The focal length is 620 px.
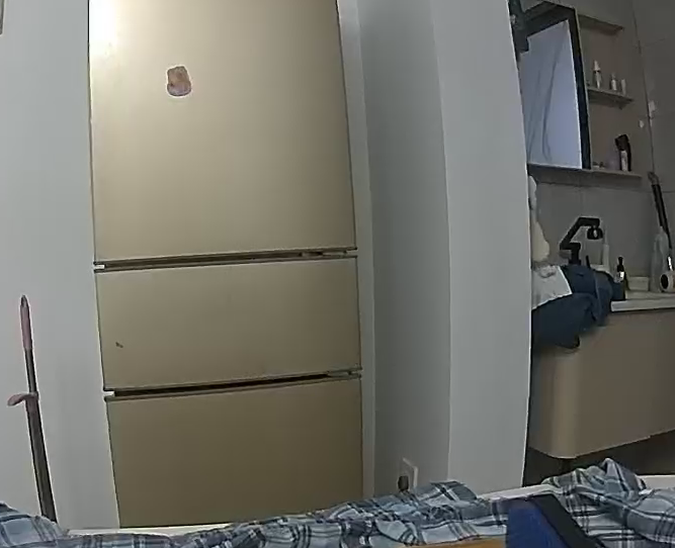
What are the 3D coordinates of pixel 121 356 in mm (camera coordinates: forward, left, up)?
(1123, 407, -155)

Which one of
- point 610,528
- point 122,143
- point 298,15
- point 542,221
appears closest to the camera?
point 610,528

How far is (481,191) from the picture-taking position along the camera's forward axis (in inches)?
57.33

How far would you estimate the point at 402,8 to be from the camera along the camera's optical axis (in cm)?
155.5

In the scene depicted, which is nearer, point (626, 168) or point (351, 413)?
point (351, 413)

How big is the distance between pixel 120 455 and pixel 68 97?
0.99 m

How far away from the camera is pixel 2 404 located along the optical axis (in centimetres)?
147.8

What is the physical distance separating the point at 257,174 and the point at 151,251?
255 millimetres

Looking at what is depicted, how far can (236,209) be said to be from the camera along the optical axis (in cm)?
118.8

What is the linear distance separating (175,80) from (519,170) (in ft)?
2.78

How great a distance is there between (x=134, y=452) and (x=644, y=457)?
6.019ft

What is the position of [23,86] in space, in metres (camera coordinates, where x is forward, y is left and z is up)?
(1.491, 0.837, 0.531)

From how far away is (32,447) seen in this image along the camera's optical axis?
4.002ft

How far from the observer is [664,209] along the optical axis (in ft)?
7.12

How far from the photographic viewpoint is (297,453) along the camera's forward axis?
123.2 cm

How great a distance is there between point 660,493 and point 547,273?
1.17 meters

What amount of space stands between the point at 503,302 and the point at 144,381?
85.8cm

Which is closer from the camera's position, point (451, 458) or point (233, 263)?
point (233, 263)

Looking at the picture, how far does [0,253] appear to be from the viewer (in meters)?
1.48

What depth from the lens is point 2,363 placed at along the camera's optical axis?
147.9 cm

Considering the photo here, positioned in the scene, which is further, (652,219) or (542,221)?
(652,219)

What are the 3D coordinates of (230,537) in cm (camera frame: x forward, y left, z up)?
(43.3, 7.7, -19.8)

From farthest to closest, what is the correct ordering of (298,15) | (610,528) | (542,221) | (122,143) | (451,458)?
(542,221)
(451,458)
(298,15)
(122,143)
(610,528)
